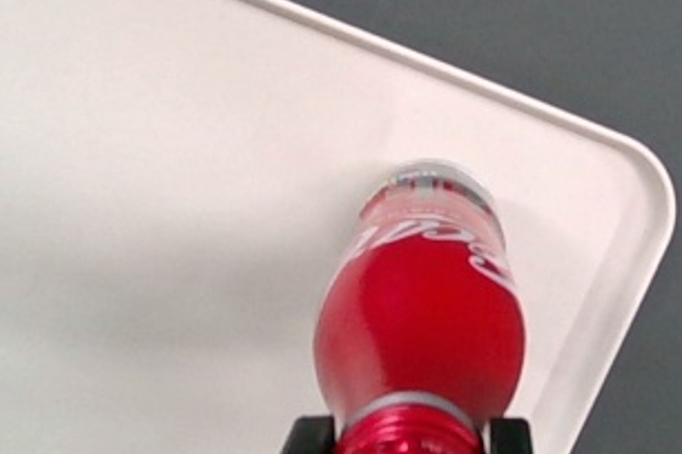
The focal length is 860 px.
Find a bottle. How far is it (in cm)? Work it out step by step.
Position in the image: (422, 314)
Edges: (319, 381), (515, 381)
Span in the image = 515 - 319 = 196 px
True span ≈ 4.2 cm
Distance = focal length * true span / span in the image = 860 * 4.2 / 196 = 18.4 cm
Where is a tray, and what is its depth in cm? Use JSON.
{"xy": [54, 170], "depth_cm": 32.1}
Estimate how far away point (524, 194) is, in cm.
34.6
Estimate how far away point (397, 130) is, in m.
0.33
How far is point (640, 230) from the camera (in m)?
0.36
